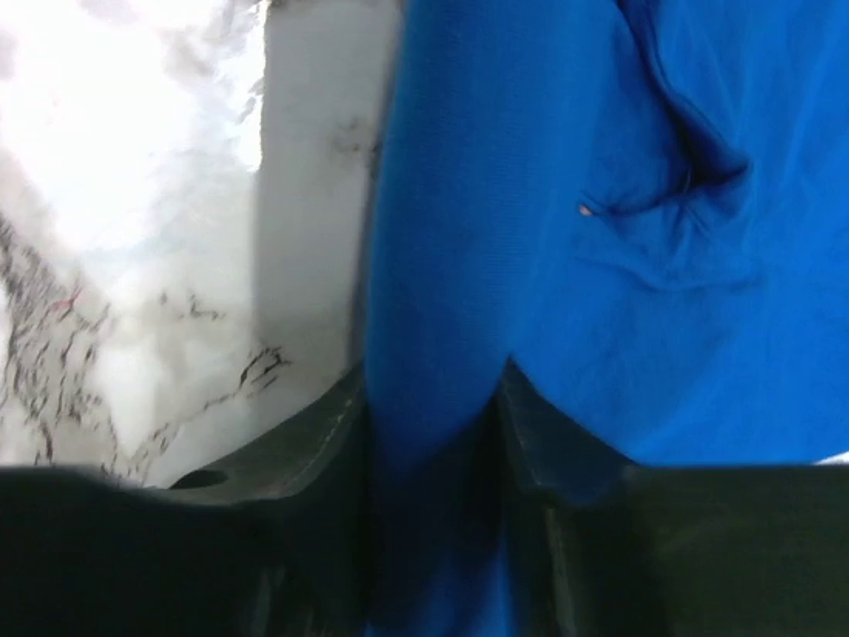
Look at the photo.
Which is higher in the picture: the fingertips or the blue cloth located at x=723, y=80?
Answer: In the picture, the blue cloth located at x=723, y=80 appears higher than the fingertips.
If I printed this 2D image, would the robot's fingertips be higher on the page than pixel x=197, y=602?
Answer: Yes.
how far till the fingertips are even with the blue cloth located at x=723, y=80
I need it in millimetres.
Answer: About 92 millimetres, forward only.
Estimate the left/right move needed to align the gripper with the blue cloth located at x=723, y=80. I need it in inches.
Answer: 3.6 inches right to line up with the blue cloth located at x=723, y=80.
